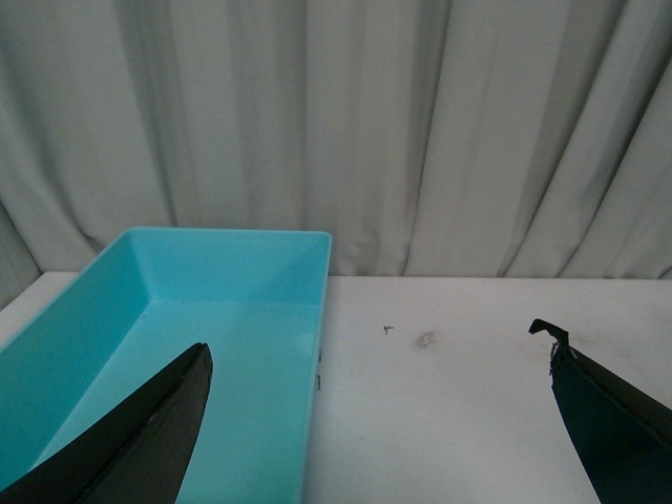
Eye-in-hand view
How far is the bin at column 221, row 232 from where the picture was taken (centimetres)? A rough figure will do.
48 centimetres
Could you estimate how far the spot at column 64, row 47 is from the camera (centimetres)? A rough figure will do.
41 centimetres
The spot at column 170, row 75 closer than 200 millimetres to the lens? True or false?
False
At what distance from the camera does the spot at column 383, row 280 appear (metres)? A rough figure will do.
0.59 metres
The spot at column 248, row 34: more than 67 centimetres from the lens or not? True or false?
False
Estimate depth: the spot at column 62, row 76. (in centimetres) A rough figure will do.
43 centimetres
